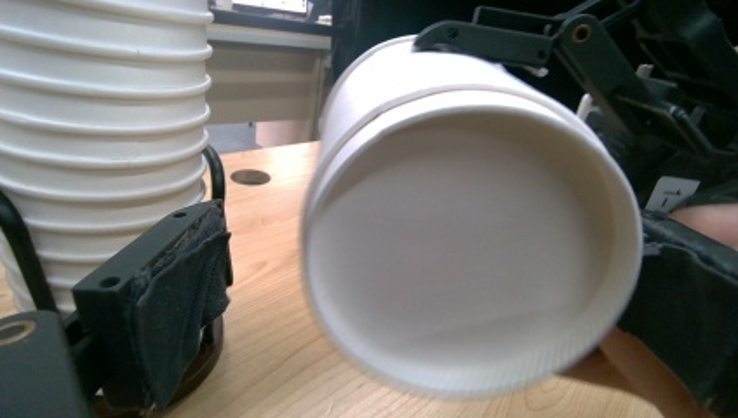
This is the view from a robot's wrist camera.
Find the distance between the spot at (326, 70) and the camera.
The camera is 1.953 metres from the spot at (326, 70).
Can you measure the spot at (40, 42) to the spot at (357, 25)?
I get 1.531 metres.
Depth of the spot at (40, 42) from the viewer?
Close to 0.120 metres.
